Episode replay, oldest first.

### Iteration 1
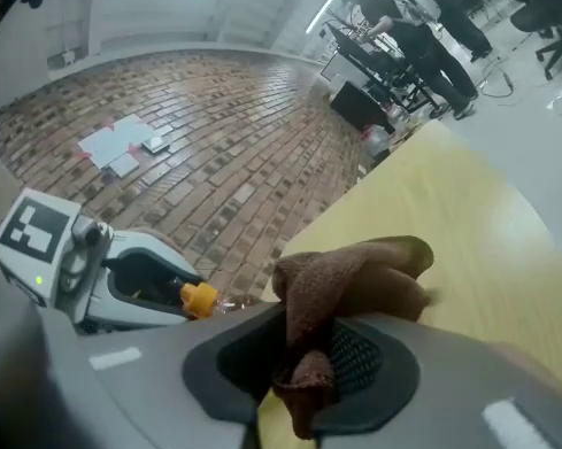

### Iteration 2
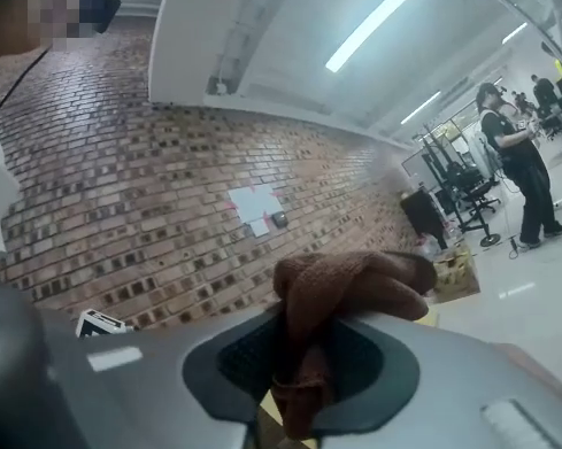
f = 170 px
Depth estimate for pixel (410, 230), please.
205.3 cm

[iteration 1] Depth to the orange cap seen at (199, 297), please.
15.9 cm

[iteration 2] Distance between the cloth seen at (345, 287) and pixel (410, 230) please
266.7 cm

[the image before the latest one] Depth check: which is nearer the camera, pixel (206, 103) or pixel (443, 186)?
Pixel (443, 186)

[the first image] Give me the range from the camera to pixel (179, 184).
59.9 cm

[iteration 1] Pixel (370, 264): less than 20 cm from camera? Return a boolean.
True

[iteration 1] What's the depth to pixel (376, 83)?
176.4 cm

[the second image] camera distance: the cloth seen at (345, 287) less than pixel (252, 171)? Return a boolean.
True

